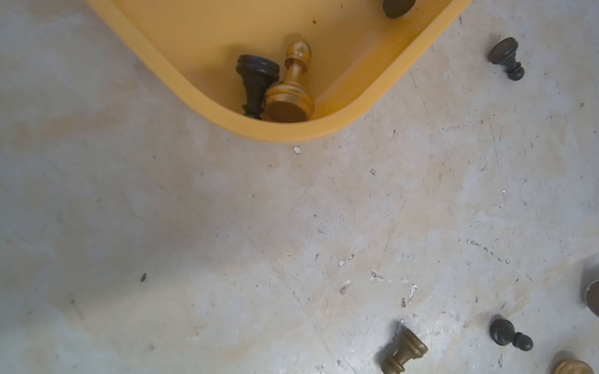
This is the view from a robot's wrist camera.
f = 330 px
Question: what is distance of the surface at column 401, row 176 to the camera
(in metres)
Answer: 0.191 metres or so.

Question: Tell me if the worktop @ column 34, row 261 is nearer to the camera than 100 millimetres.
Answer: no

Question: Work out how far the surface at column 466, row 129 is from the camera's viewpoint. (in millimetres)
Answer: The depth is 201 millimetres.

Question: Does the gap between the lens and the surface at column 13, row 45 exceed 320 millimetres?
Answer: no

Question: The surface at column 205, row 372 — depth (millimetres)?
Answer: I'd estimate 164 millimetres.

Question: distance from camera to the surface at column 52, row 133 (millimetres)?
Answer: Approximately 156 millimetres.

